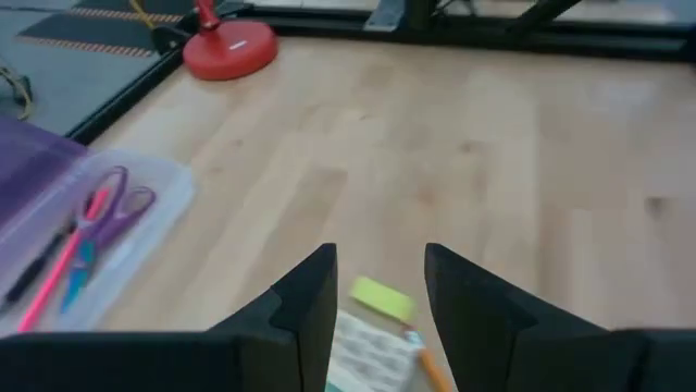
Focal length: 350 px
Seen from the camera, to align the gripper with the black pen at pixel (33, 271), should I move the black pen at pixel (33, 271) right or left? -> right
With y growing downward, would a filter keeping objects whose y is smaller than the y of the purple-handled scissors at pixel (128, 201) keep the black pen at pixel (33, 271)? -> no
